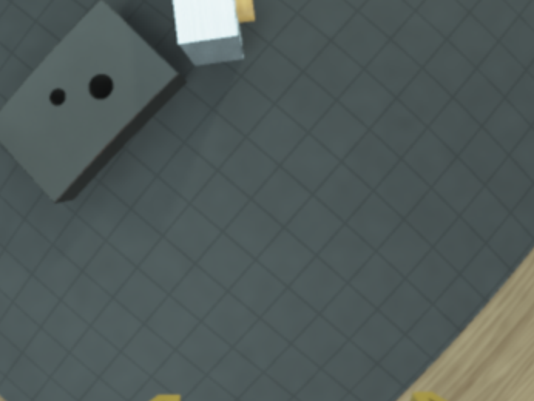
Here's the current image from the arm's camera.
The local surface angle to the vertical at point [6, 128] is 90 deg.
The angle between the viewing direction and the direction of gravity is 4 deg.
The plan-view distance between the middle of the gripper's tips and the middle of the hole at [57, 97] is 12 cm.
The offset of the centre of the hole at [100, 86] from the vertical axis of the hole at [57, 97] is 2 cm.
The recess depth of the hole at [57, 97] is 1 cm.
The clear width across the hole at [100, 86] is 1 cm.
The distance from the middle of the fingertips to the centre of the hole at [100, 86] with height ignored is 11 cm.
